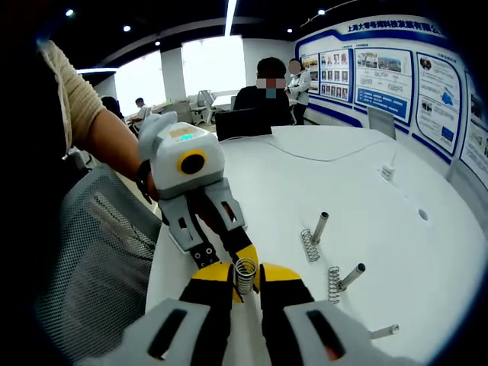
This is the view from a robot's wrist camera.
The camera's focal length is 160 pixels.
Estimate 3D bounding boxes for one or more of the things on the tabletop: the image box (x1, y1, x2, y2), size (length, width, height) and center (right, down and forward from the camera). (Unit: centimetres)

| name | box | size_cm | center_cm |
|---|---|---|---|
| metal rod | [339, 263, 366, 291] | [1.2, 1.2, 5.8] | [12.4, 11.3, 13.3] |
| metal rod | [311, 211, 329, 246] | [1.3, 1.1, 5.7] | [10.7, 6.7, 20.3] |

